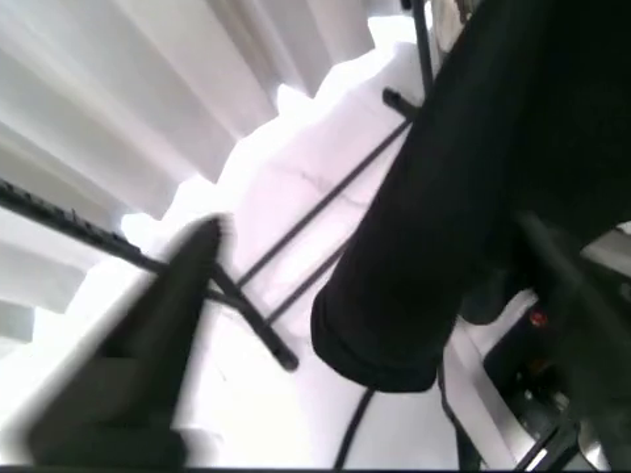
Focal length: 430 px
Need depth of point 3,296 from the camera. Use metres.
I'd estimate 1.164 metres.
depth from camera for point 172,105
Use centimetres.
I'd say 108.5 centimetres.
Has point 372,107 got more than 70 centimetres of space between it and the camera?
yes
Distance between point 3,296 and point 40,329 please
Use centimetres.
Around 12.8 centimetres, point to point.
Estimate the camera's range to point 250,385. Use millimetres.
The depth is 1020 millimetres.
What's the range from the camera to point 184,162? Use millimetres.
1224 millimetres from the camera.
